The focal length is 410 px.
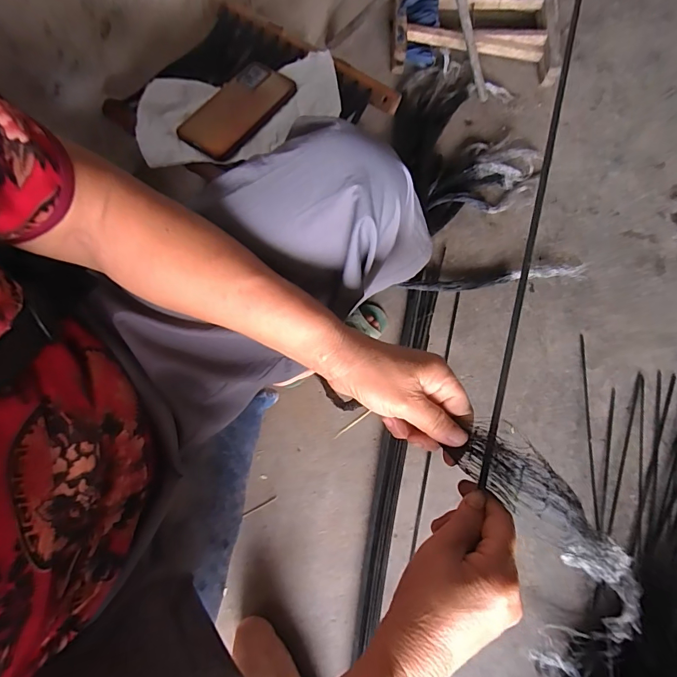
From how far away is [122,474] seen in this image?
0.322 metres

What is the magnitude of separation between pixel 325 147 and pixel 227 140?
0.265 meters

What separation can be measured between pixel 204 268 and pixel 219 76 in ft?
1.377

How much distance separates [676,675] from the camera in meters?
0.535

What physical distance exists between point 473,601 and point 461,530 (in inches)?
1.75

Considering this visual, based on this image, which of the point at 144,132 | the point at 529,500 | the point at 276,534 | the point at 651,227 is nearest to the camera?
the point at 529,500

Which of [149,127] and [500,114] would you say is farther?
[500,114]

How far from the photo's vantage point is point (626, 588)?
1.195ft

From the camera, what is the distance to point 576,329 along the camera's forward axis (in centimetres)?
76.3

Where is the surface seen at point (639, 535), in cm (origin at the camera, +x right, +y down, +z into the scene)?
(49.5, 32.4, 66.2)

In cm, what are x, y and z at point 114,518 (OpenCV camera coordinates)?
(-17.1, 13.8, 31.8)

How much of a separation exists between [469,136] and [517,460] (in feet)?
2.616

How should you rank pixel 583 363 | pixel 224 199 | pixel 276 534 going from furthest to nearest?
1. pixel 583 363
2. pixel 276 534
3. pixel 224 199

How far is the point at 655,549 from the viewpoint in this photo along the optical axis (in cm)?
65.1

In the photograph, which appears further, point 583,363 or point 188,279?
point 583,363

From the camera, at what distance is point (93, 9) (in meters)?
0.523

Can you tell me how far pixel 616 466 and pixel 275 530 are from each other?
1.896 ft

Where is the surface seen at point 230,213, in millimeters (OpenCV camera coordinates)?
(-87, -101, 335)

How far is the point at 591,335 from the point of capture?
759 millimetres

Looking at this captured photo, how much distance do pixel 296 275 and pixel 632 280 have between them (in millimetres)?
763

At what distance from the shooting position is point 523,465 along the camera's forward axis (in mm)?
289

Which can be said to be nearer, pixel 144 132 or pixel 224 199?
pixel 224 199

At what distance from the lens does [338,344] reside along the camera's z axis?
299 mm
